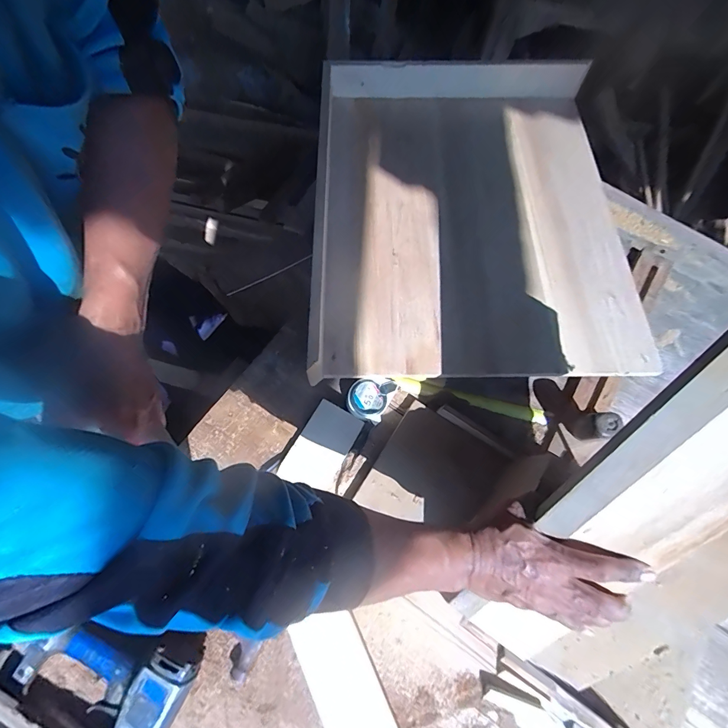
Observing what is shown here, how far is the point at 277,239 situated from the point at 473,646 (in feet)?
3.785

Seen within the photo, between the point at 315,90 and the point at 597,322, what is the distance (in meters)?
1.378

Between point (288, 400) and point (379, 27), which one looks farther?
point (379, 27)

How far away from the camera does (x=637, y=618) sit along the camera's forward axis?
1.179 feet

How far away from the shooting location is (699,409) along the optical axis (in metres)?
0.273

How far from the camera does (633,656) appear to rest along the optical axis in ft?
1.225

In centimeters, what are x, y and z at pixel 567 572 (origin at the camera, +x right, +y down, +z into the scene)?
(18.3, 18.7, 32.9)

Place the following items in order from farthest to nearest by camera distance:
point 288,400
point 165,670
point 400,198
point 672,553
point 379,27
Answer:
point 379,27
point 400,198
point 288,400
point 165,670
point 672,553

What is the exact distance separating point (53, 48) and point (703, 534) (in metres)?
0.577

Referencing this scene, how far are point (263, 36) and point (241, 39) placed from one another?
0.084 metres

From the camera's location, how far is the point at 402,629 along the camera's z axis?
45.8 cm

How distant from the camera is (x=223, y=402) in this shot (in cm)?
54.4

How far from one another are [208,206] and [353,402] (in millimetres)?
1023

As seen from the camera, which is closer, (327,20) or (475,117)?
(475,117)

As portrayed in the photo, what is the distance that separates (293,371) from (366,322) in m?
0.135

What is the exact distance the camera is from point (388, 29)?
1.217 meters

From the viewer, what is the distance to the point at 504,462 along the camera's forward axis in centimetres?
49.5

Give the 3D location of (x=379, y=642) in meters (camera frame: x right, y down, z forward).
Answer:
(0.019, 0.343, 0.451)

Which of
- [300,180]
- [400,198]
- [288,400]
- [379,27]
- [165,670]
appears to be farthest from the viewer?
[300,180]

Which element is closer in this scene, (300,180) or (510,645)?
(510,645)

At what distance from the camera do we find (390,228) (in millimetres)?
613

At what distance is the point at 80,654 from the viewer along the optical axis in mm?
408

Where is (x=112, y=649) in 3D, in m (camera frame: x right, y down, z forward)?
(-0.281, 0.318, 0.409)
